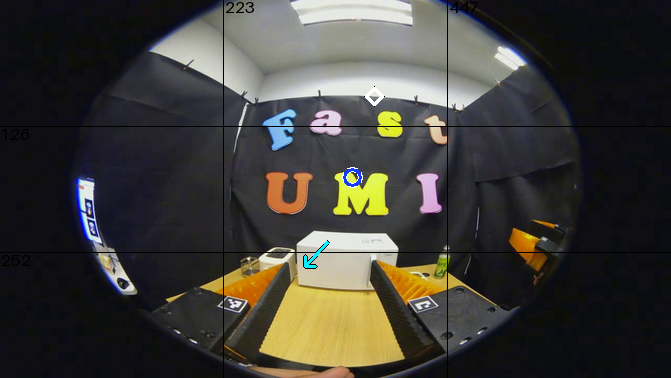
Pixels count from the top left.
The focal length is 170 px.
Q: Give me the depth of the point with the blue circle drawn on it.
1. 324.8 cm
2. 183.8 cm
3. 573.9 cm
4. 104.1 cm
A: 4.
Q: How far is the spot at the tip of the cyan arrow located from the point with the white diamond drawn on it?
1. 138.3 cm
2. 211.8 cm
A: 1.
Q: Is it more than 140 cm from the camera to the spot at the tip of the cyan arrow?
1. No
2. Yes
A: 1.
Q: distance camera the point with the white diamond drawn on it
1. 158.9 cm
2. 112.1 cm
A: 2.
